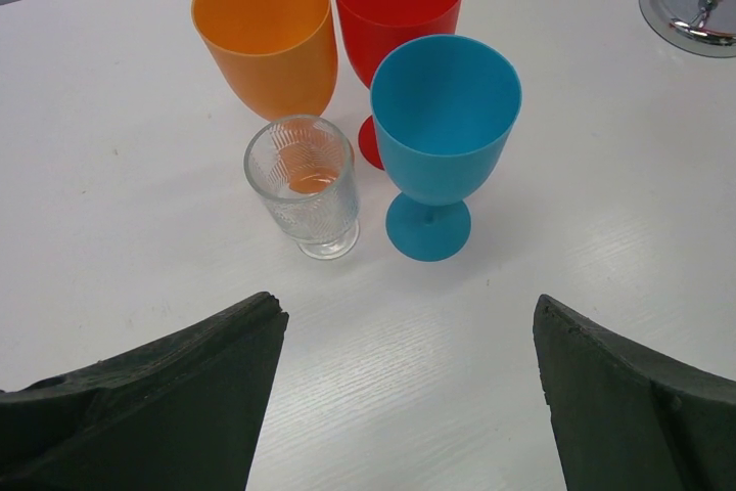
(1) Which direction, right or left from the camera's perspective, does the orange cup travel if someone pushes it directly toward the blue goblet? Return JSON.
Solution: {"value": "right"}
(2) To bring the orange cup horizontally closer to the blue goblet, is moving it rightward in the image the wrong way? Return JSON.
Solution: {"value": "no"}
